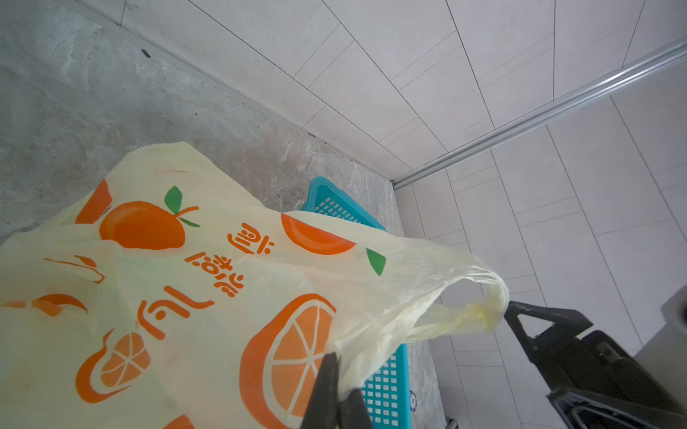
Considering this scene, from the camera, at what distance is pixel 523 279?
65.0cm

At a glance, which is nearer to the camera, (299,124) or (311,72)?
(311,72)

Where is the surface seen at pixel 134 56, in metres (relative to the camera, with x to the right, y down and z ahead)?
(-0.265, -0.213, 0.318)

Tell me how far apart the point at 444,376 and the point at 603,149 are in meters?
0.707

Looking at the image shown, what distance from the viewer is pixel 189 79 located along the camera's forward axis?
1.213 feet

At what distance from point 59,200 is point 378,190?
2.186 ft

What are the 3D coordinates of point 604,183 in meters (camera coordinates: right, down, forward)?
(0.657, -0.099, 0.577)

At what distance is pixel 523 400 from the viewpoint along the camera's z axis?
0.617 meters

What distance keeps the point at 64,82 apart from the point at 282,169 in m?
0.282

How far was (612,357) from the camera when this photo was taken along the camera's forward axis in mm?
210

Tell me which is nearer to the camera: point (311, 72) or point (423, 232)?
point (311, 72)

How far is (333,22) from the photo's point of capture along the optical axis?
37.8 centimetres

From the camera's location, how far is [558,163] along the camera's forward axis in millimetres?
634

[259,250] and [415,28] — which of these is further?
[415,28]

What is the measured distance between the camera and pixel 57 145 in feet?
0.777

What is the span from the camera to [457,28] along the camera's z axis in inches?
16.43

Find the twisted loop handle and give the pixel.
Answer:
[479,315]

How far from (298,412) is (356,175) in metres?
0.602
